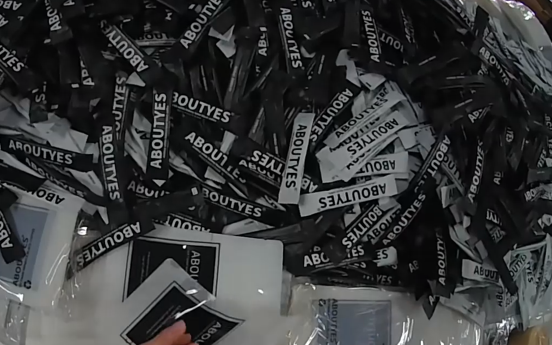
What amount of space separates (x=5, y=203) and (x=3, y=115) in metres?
0.105

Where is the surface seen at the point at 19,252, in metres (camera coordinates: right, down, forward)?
(-0.254, 0.075, 0.253)

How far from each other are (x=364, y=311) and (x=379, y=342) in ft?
0.146

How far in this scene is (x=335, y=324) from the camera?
351 millimetres

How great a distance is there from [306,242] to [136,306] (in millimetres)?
203

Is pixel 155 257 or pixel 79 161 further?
pixel 155 257

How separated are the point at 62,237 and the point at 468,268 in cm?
48.5

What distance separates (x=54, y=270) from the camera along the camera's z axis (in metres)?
0.264

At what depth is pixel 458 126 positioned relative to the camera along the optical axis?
386 millimetres

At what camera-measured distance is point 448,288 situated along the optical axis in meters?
0.363

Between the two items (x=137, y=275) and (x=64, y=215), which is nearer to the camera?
(x=64, y=215)

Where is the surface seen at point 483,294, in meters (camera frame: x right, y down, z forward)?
(0.306, 0.162, 0.390)

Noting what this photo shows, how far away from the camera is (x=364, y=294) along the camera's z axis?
37.5 cm

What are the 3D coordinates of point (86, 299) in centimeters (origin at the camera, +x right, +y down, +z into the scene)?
(-20.3, 13.6, 30.1)

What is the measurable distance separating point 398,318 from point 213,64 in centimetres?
38.2

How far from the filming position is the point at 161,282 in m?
0.334

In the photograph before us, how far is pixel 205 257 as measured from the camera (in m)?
0.359

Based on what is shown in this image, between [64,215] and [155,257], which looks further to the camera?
[155,257]

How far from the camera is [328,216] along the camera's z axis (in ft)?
1.282

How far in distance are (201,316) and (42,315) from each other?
7.27 inches

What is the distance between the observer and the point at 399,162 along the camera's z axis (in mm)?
401
